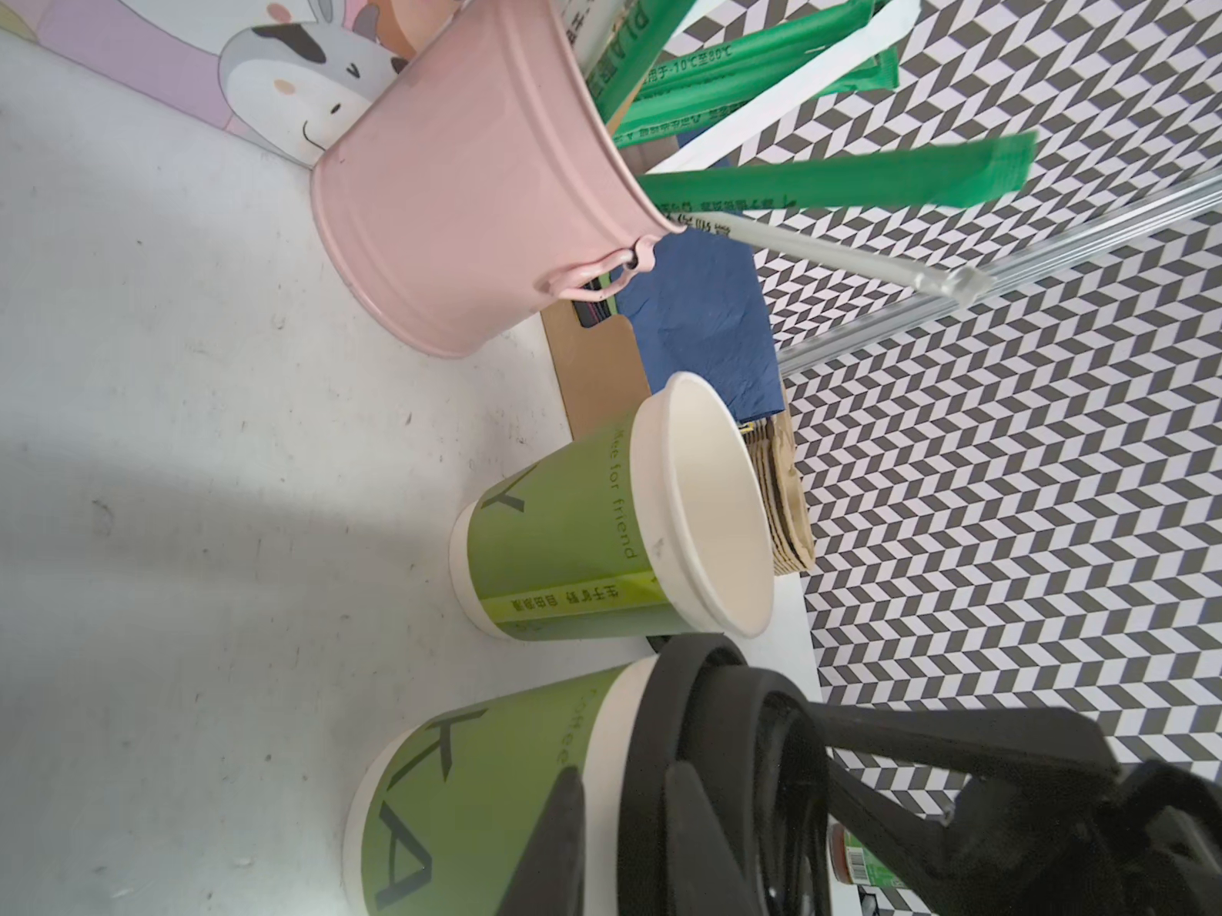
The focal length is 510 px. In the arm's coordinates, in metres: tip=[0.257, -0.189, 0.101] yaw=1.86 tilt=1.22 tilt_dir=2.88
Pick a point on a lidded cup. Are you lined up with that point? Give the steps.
Lidded cup: at (454, 791)
Going straight down, the gripper lands at: (302, 773)
Error right in the picture ≈ 0.021 m
Error up in the picture ≈ -0.004 m
Picture right, in the arm's axes = (cos(yaw), sin(yaw)) = (cos(1.86), sin(1.86)) = (-0.285, 0.958)
Picture up, in the arm's axes = (-sin(yaw), cos(yaw)) = (-0.958, -0.285)
Move = error right × picture right + error up × picture up = 0.021 × (-0.285, 0.958) + (-0.004) × (-0.958, -0.285) = (-0.002, 0.021) m
Goal = tip + move = (0.257, -0.189) + (-0.002, 0.021) = (0.255, -0.168) m
Distance to move = √((-0.002)² + 0.021²) = 0.021 m
Lined up (within 0.02 m)? 0.021 ≥ 0.02, so no
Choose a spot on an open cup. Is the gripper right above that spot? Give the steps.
Open cup: at (566, 536)
Going straight down, the gripper lands at: (302, 773)
Error right in the picture ≈ 0.047 m
Error up in the picture ≈ 0.071 m
Picture right, in the arm's axes = (cos(yaw), sin(yaw)) = (cos(1.86), sin(1.86)) = (-0.285, 0.958)
Picture up, in the arm's axes = (-sin(yaw), cos(yaw)) = (-0.958, -0.285)
Move = error right × picture right + error up × picture up = 0.047 × (-0.285, 0.958) + 0.071 × (-0.958, -0.285) = (-0.081, 0.025) m
Goal = tip + move = (0.257, -0.189) + (-0.081, 0.025) = (0.176, -0.164) m
Distance to move = √((-0.081)² + 0.025²) = 0.085 m
Lined up (within 0.02 m)? 0.085 ≥ 0.02, so no
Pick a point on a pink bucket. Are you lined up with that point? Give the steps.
Pink bucket: at (479, 201)
Going straight down, the gripper lands at: (302, 773)
Error right in the picture ≈ -0.013 m, ignoring height (the point only appears right of the landing spot because of the viewpoint)
Error up in the picture ≈ 0.167 m
Picture right, in the arm's axes = (cos(yaw), sin(yaw)) = (cos(1.86), sin(1.86)) = (-0.285, 0.958)
Picture up, in the arm's axes = (-sin(yaw), cos(yaw)) = (-0.958, -0.285)
Move = error right × picture right + error up × picture up = -0.013 × (-0.285, 0.958) + 0.167 × (-0.958, -0.285) = (-0.156, -0.060) m
Goal = tip + move = (0.257, -0.189) + (-0.156, -0.060) = (0.101, -0.249) m
Distance to move = √((-0.156)² + (-0.060)²) = 0.167 m
Lined up (within 0.02 m)? 0.167 ≥ 0.02, so no
